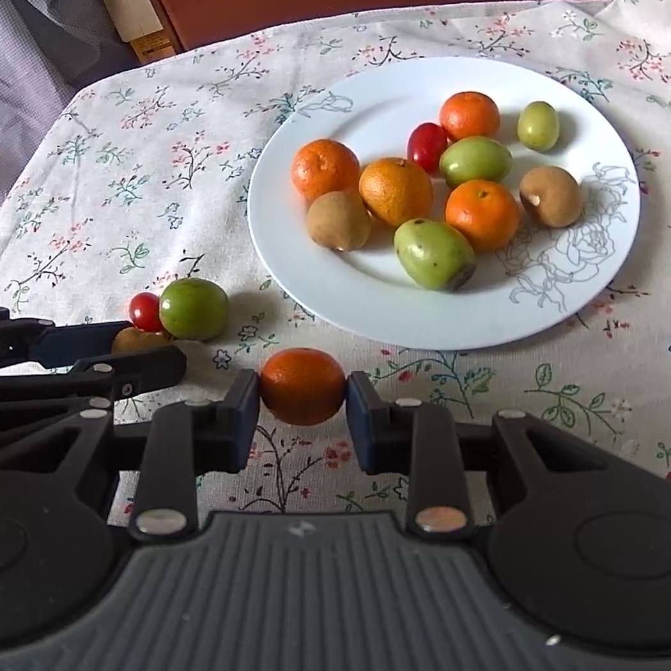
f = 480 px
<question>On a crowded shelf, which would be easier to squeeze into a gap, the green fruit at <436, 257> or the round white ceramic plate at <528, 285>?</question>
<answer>the green fruit</answer>
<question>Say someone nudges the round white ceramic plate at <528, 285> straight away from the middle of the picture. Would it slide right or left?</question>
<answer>right</answer>
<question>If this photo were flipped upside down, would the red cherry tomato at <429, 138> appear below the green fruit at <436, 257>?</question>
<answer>yes</answer>
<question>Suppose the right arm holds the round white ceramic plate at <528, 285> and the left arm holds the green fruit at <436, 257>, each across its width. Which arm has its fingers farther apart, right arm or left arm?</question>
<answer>right arm</answer>
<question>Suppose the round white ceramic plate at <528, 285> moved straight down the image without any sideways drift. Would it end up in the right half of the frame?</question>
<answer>yes</answer>
